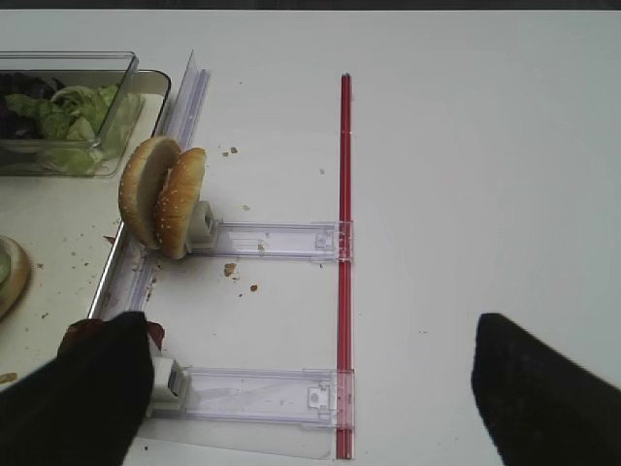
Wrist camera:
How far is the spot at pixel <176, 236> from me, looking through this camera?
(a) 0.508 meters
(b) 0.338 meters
(b)
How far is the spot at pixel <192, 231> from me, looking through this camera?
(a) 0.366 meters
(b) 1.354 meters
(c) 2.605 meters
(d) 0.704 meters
(a)
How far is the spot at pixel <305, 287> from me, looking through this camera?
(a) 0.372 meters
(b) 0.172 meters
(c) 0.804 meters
(a)
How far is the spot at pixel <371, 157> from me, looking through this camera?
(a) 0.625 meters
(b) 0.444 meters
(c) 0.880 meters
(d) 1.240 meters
(b)
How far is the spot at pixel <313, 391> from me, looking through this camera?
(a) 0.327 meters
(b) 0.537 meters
(a)
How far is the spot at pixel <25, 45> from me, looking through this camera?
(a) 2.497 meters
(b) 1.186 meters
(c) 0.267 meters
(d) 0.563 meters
(d)
